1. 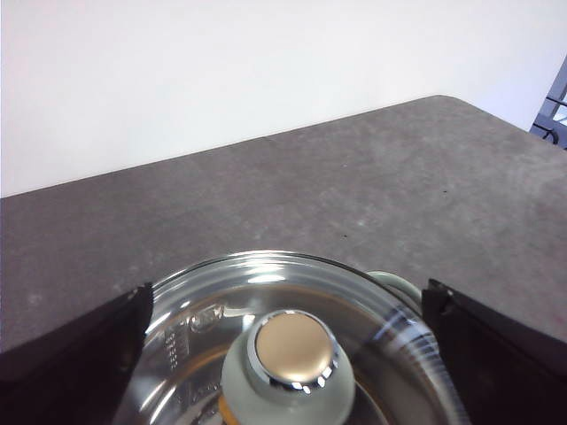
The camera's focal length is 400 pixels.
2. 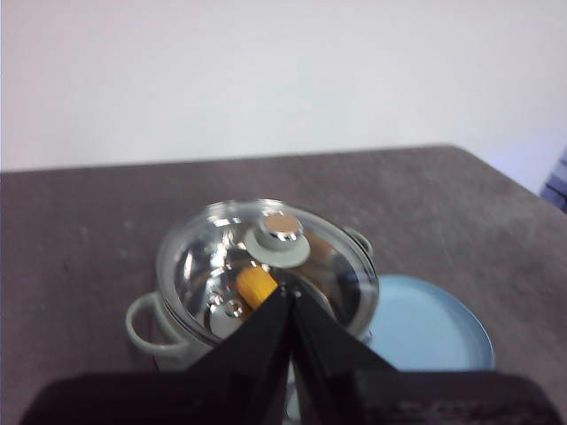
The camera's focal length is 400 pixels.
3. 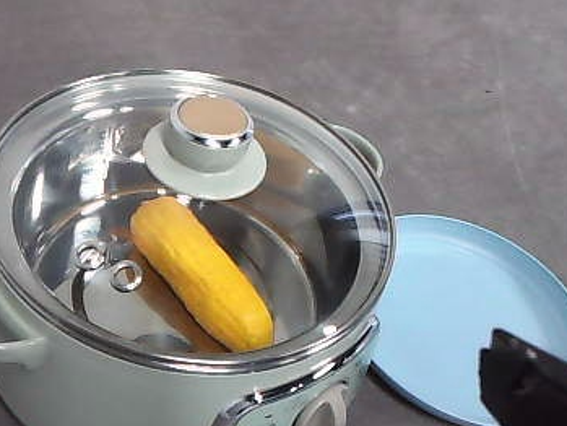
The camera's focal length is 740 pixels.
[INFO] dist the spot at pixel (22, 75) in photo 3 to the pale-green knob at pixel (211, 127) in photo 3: 382 mm
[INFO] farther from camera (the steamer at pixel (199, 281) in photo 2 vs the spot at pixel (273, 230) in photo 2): the steamer at pixel (199, 281) in photo 2
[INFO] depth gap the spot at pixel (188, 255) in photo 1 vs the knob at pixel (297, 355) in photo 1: 307 mm
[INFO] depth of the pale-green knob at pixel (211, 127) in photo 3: 383 mm
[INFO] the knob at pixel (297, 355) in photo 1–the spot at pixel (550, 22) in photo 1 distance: 1318 mm
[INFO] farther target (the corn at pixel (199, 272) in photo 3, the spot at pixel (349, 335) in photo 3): the corn at pixel (199, 272) in photo 3
